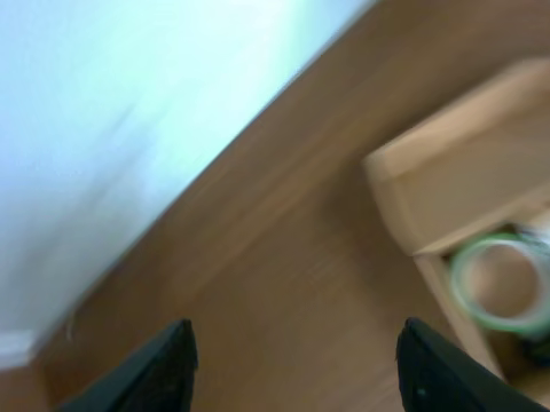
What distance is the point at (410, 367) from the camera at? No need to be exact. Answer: 8 cm
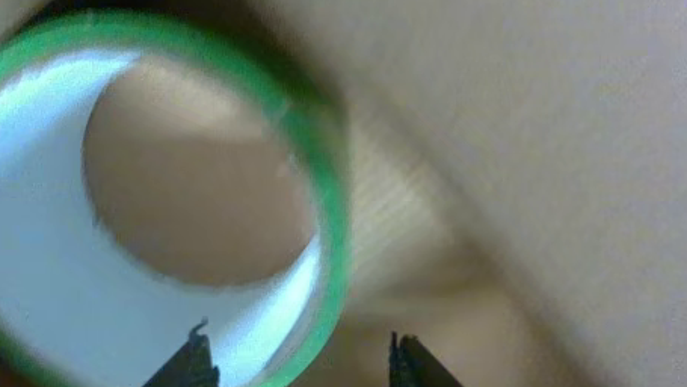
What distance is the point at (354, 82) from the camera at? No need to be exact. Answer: 14 cm
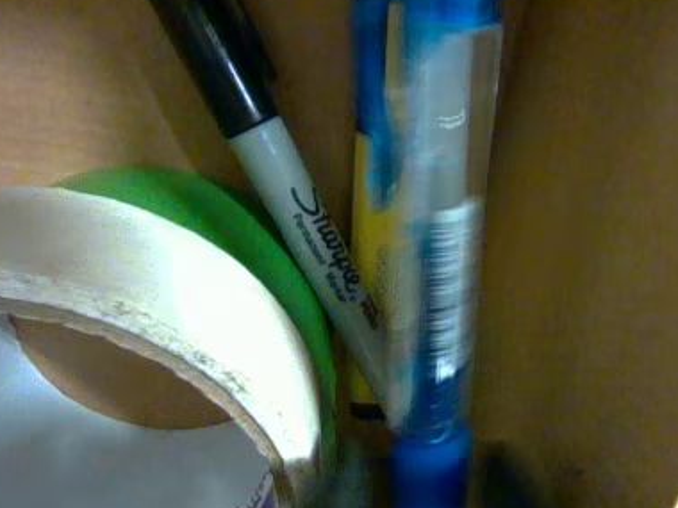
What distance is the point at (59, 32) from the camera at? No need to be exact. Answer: 13 cm
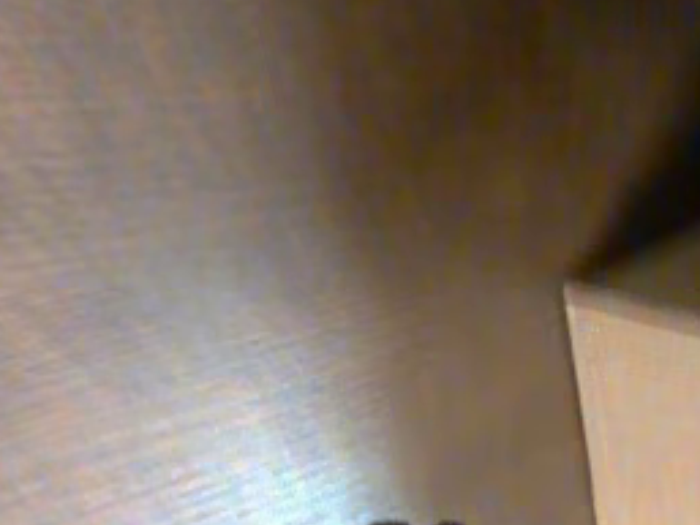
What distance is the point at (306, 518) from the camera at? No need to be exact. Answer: 15 cm
